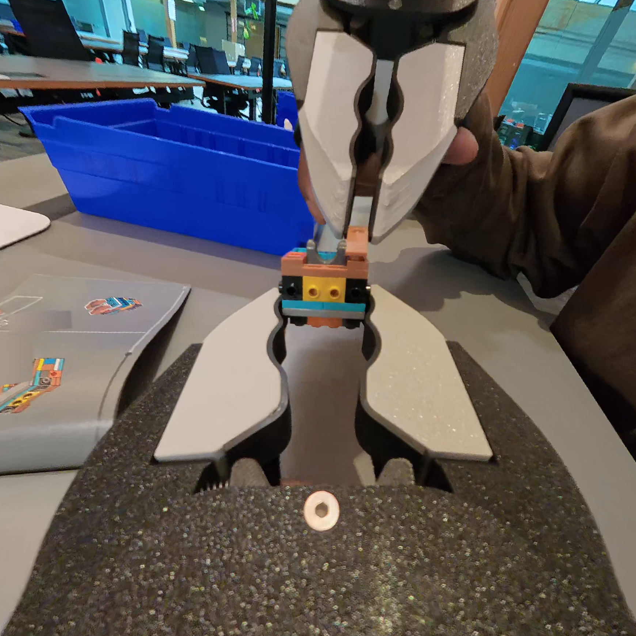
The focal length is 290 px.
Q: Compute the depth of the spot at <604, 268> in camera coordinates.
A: 10.4 inches, roughly.
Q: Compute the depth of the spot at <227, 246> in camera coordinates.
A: 13.8 inches, roughly.
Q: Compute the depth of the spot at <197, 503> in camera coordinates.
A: 2.0 inches, roughly.
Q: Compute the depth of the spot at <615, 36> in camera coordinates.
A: 129.4 inches, roughly.
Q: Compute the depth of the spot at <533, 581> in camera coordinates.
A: 1.7 inches, roughly.
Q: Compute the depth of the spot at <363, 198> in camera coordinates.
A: 22.1 inches, roughly.
